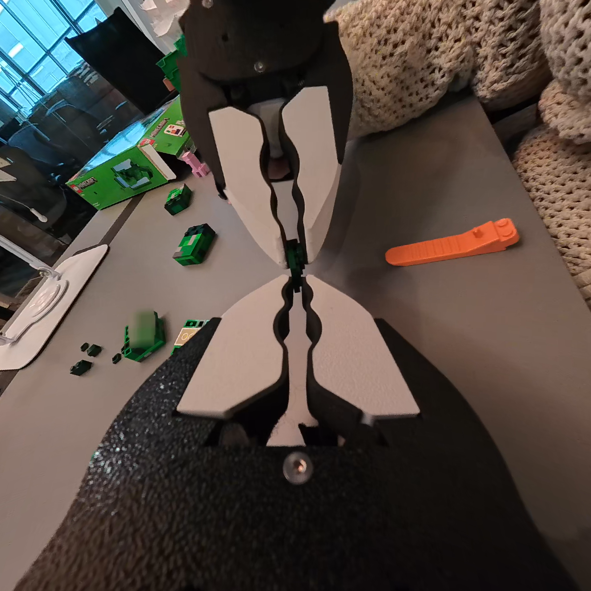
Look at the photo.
> At what distance from the camera does the point at [543, 397] appear, in mm?
110
> At what distance from the camera does the point at [109, 102] appear, in mm?
3048
> At what distance from the camera does the point at [210, 246] appear, in mm?
300
> At what distance from the camera does the point at [197, 376] appear, in mm?
72
> At what distance from the camera does the point at [103, 188] appear, in mm?
539
> At what distance from the camera does the point at [59, 54] appear, in mm?
3584
